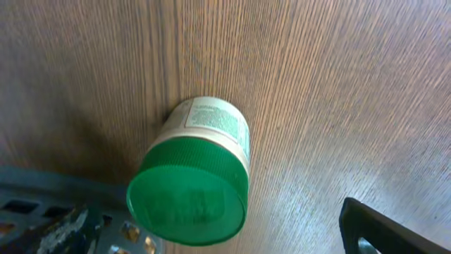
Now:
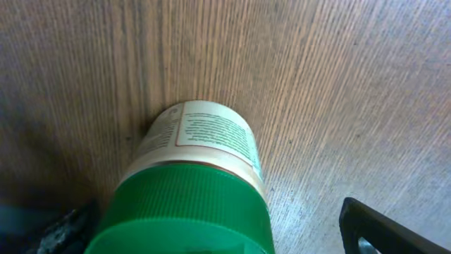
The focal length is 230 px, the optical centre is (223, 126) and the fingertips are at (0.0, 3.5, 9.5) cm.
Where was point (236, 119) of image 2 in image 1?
[231, 110]
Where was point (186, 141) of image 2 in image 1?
[191, 124]
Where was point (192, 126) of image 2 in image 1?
[197, 114]
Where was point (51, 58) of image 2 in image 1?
[100, 66]
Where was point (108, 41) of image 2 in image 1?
[140, 52]
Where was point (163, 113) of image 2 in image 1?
[178, 106]
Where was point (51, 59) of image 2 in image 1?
[101, 66]
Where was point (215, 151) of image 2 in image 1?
[211, 131]
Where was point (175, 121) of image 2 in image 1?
[186, 111]
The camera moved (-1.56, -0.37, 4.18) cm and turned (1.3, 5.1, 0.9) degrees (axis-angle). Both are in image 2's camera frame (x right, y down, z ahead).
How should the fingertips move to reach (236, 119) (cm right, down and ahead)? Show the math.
In image 1: (231, 110)
Lens distortion: small
Without the rotation = (231, 110) rotated by (-1.3, -5.1, -0.9) degrees = (210, 115)
Disparity in x = 210 - 236 = -26 px
Pixels from centre = 210 - 223 = -13 px
Depth = (focal length * move right - pixels from centre * move ahead) / disparity = (230 * (-1.56) - (-13) * 4.18) / (-26) = (-358.8 - (-54.34)) / (-26) = -304.46 / (-26) = 11.7 cm
Right of the camera = (x - centre x) * depth / focal length = (236 - 223) * 11.7 / 230 = 0.7 cm
Down from the camera = (y - centre y) * depth / focal length = (119 - 126) * 11.7 / 230 = -0.4 cm
Offset = (right, down, depth) - fingertips = (0.7, -0.4, 11.7) - (0.0, 3.5, 9.5) = (0.7, -3.9, 2.2) cm
Between the fingers? no
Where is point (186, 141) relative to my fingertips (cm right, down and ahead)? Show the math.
In image 1: (191, 124)
Lens distortion: small
Without the rotation = (191, 124) rotated by (-1.3, -5.1, -0.9) degrees = (170, 130)
Disparity in x = 170 - 186 = -16 px
Pixels from centre = 170 - 223 = -53 px
Depth = (focal length * move right - pixels from centre * move ahead) / disparity = (230 * (-1.56) - (-53) * 4.18) / (-16) = (-358.8 - (-221.54)) / (-16) = -137.26 / (-16) = 8.6 cm
Right of the camera = (x - centre x) * depth / focal length = (186 - 223) * 8.6 / 230 = -1.4 cm
Down from the camera = (y - centre y) * depth / focal length = (141 - 126) * 8.6 / 230 = 0.6 cm
Offset = (right, down, depth) - fingertips = (-1.4, 0.6, 8.6) - (0.0, 3.5, 9.5) = (-1.4, -2.9, -0.9) cm
Between the fingers? no
